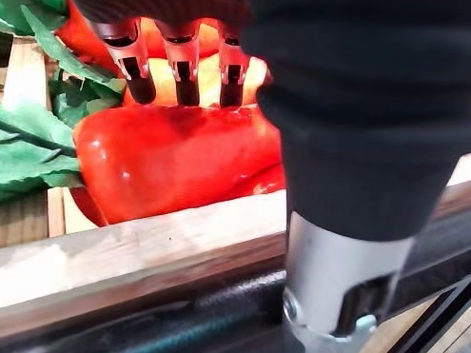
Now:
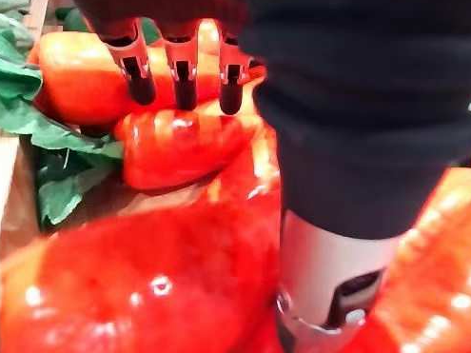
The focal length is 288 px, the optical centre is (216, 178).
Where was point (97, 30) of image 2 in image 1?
on the gripper
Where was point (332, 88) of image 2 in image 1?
on the gripper
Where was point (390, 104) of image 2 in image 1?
on the gripper
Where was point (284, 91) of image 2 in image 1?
on the gripper
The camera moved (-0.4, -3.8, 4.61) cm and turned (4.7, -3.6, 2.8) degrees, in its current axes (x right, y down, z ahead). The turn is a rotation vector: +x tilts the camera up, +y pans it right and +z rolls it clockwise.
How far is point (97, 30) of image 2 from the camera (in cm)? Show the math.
In image 1: it moves with the camera, so can't triangulate
Depth by eye ≈ 10.3 cm
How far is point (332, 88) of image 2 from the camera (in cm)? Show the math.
In image 1: it moves with the camera, so can't triangulate
Depth by eye ≈ 5.0 cm
